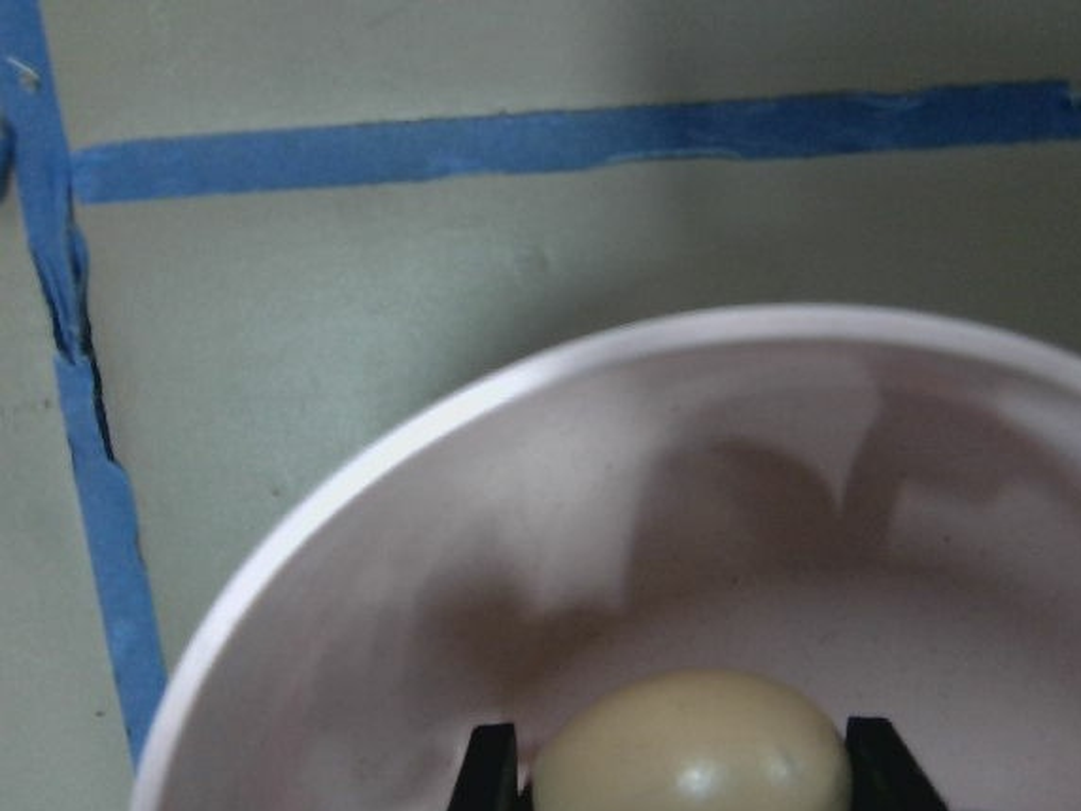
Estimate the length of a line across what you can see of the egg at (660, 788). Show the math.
Physical span ≈ 5.1 cm
Edges: (531, 788), (849, 788)
Span in the image = 849 - 531 = 318 px
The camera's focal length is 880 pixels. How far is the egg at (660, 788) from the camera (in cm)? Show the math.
Distance from the camera = focal length × physical span / span in the image = 880 × 5.1 / 318 = 14.1 cm
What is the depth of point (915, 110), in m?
0.15
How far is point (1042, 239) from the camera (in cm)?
15.6
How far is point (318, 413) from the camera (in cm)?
15.9
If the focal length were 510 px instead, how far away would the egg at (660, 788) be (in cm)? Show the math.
Distance from the camera = focal length × physical span / span in the image = 510 × 5.1 / 318 = 8.2 cm
